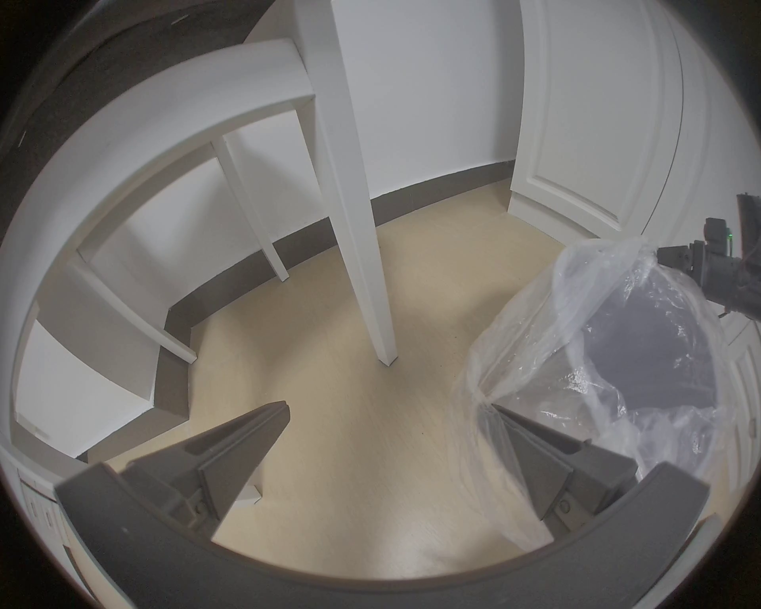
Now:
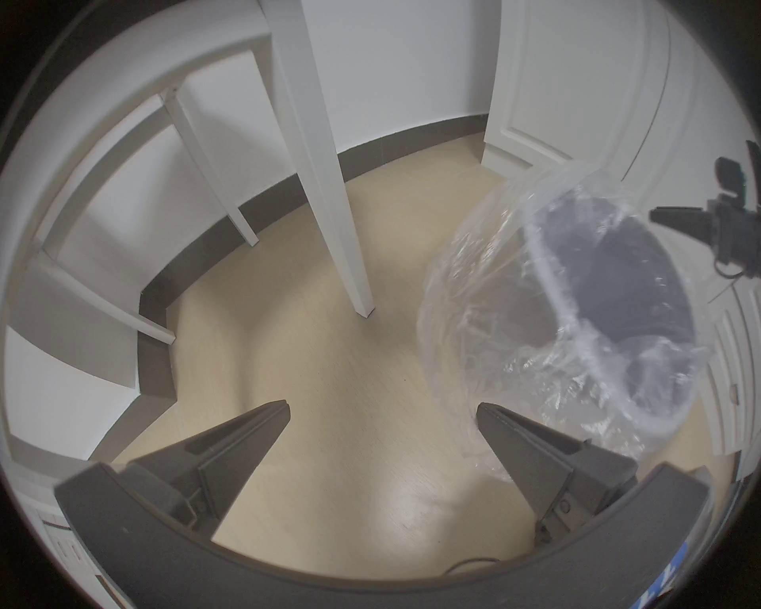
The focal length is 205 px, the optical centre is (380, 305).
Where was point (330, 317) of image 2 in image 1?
[352, 361]
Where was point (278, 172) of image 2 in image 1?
[312, 214]
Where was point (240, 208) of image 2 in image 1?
[274, 244]
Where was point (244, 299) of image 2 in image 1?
[269, 332]
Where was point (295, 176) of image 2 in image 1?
[327, 219]
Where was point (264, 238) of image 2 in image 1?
[294, 274]
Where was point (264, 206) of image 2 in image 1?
[296, 245]
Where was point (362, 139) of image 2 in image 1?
[394, 186]
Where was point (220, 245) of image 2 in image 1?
[252, 276]
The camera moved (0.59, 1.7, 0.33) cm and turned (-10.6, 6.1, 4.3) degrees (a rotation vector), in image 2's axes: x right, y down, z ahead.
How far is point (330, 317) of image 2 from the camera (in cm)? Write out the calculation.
In image 1: (352, 361)
Lens distortion: small
Without the rotation = (352, 361) rotated by (10.6, -6.1, -4.3) degrees = (333, 325)
Parallax in y = 325 - 317 = 8 px, too small to triangulate
Depth ~ 36.0 cm
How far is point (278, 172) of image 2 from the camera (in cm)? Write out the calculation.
In image 1: (312, 214)
Lens distortion: too large to triangulate
Depth ~ 42.5 cm
